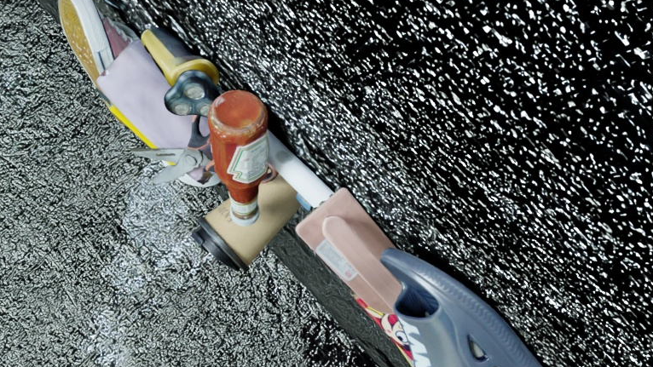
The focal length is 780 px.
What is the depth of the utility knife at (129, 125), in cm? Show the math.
Opposite edges: (94, 82), (181, 151)
True size parallel to the image plane ≈ 15.8 cm
Size in pixels = √((181 - 94)² + (151 - 82)²) = 111 px
Depth = focal length × true size / size in pixels = 780 × 15.8 / 111 = 111.0 cm
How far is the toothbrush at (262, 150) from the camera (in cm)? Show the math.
Opposite edges: (222, 93), (313, 208)
True size parallel to the image plane ≈ 15.8 cm
Size in pixels = √((313 - 222)² + (208 - 93)²) = 147 px
Depth = focal length × true size / size in pixels = 780 × 15.8 / 147 = 83.8 cm
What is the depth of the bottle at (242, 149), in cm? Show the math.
Opposite edges: (232, 90), (250, 224)
True size parallel to the image plane ≈ 14.4 cm
Size in pixels = √((250 - 232)² + (224 - 90)²) = 135 px
Depth = focal length × true size / size in pixels = 780 × 14.4 / 135 = 83.2 cm
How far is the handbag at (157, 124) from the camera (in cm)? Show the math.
Opposite edges: (110, 65), (207, 173)
True size parallel to the image plane ≈ 19.7 cm
Size in pixels = √((207 - 110)² + (173 - 65)²) = 145 px
Depth = focal length × true size / size in pixels = 780 × 19.7 / 145 = 106.0 cm
